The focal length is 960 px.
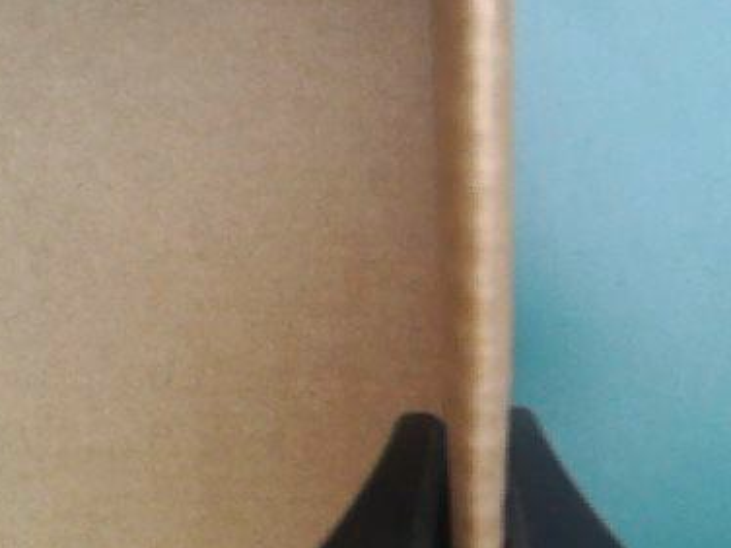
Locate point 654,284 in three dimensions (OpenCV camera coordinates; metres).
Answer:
(0.068, 0.003, 0.223)

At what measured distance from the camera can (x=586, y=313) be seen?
0.224 metres

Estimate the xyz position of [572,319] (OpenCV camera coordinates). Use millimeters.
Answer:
(49, 11, 224)

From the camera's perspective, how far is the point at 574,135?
0.726 ft

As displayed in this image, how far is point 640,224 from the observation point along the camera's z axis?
222 millimetres

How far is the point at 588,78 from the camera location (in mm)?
220

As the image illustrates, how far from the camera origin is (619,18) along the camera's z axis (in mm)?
219

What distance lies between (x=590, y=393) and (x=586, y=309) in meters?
0.020

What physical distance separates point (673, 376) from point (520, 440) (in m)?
0.127

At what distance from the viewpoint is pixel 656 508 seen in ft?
0.742

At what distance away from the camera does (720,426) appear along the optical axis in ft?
0.736

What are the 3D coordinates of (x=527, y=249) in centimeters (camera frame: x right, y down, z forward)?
(3.8, -0.6, 22.4)

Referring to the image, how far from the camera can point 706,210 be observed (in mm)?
221

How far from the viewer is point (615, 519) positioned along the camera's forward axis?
22.7cm
